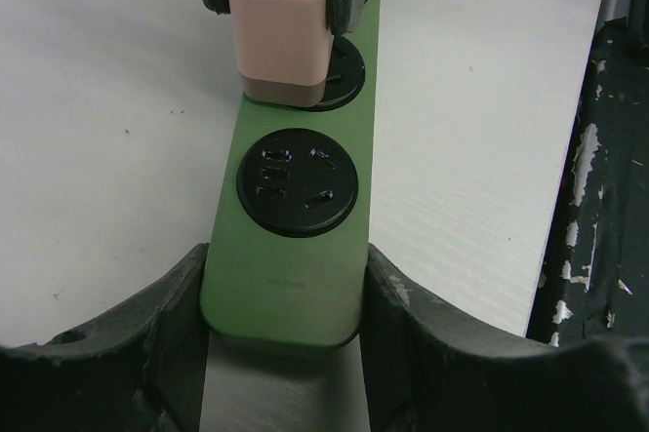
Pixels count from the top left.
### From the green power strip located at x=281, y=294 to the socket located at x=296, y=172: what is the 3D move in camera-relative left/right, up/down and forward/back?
right by 0.4 centimeters, up by 3.4 centimeters, forward by 1.3 centimeters

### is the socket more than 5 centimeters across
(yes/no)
no

